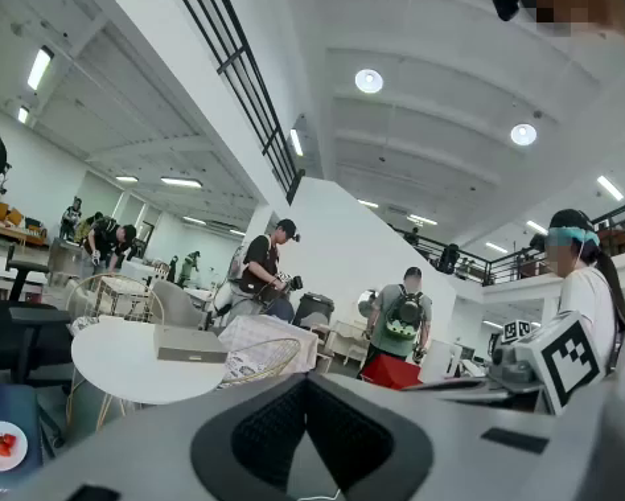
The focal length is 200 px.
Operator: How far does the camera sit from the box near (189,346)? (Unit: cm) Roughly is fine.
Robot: 54 centimetres.
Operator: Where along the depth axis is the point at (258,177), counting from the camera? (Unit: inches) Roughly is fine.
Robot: 121 inches.
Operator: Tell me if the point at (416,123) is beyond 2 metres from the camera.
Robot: Yep.
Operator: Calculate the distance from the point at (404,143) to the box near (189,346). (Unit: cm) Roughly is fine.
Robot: 671 centimetres.
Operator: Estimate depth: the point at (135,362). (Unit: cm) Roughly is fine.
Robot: 38 centimetres.
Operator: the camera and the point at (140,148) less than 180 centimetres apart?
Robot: Nope.
